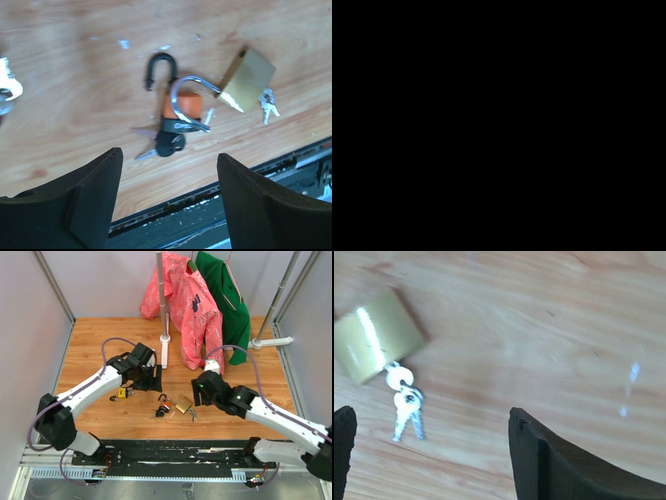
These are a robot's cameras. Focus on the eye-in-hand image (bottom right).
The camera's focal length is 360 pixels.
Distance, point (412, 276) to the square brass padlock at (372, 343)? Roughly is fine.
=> 61 millimetres.
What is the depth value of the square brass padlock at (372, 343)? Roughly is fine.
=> 264 millimetres.
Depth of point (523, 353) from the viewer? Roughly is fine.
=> 289 millimetres.
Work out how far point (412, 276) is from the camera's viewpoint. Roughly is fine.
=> 274 millimetres.
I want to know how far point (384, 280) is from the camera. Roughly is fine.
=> 272 millimetres.
